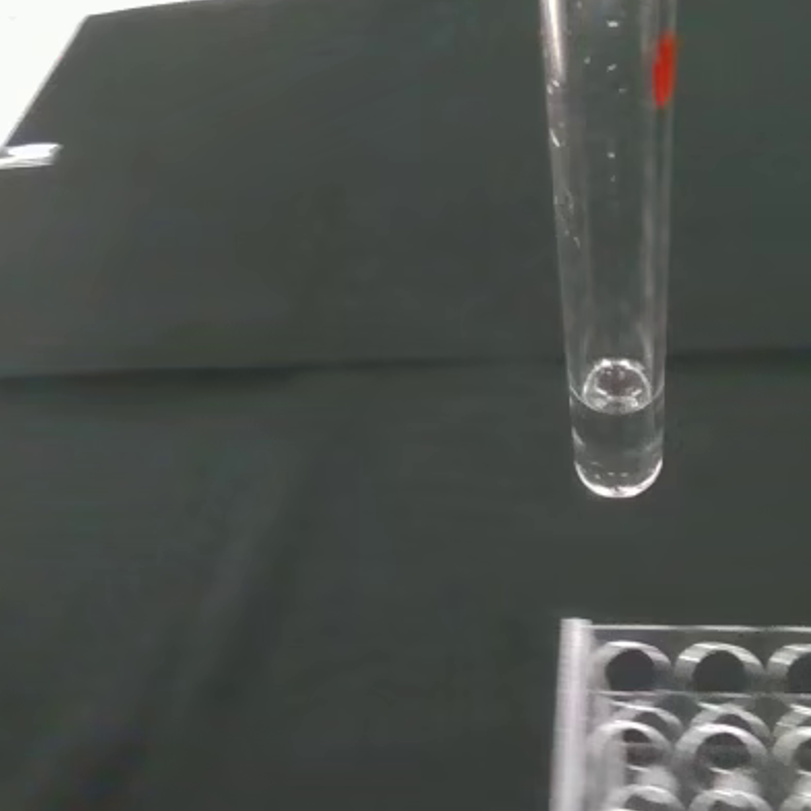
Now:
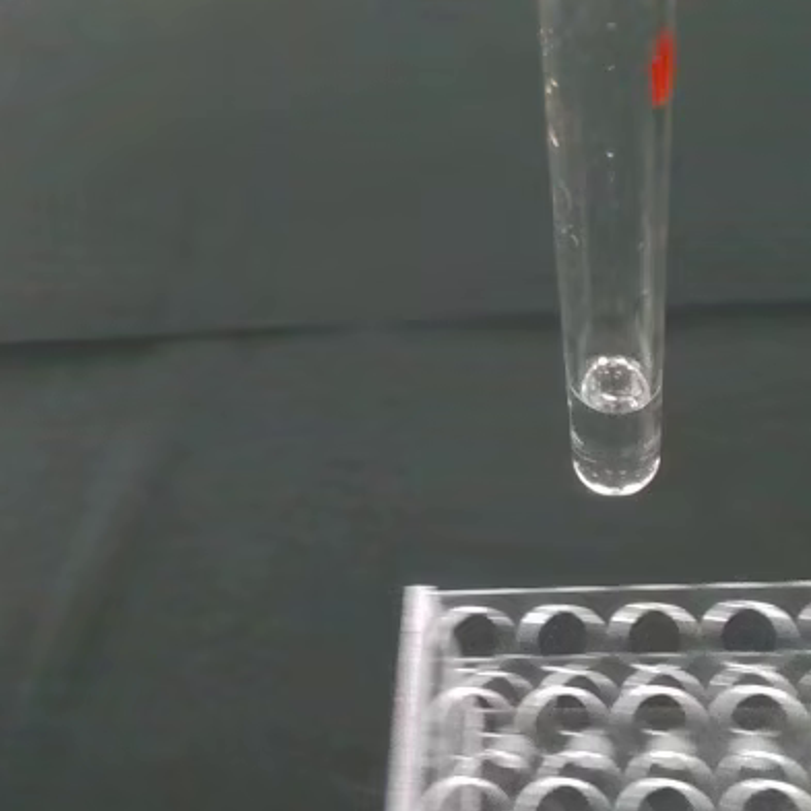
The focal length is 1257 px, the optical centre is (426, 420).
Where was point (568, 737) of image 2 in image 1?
[716, 774]
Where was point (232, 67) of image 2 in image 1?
[368, 103]
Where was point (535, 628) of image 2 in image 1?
[691, 665]
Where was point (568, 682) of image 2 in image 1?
[719, 719]
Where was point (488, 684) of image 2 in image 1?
[638, 718]
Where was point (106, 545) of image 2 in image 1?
[254, 567]
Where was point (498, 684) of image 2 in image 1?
[649, 718]
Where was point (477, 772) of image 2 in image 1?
[630, 805]
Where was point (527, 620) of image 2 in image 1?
[683, 657]
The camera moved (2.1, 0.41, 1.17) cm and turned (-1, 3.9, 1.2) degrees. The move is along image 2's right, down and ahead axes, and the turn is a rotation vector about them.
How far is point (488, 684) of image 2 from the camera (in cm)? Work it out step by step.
Same point in image 1: (638, 718)
Lens distortion: small
Corrected for the turn = (638, 718) rotated by (1, -3.9, -1.2) degrees = (556, 689)
Shift in x = 556 - 488 = 68 px
Pixels from centre = 556 - 426 = 130 px
Depth = (focal length × move right - pixels from centre × move ahead) / shift = (1257 × 2.1 - 130 × 1.17) / 68 = (2639.7 - 152.1) / 68 = 2487.6 / 68 = 36.6 cm
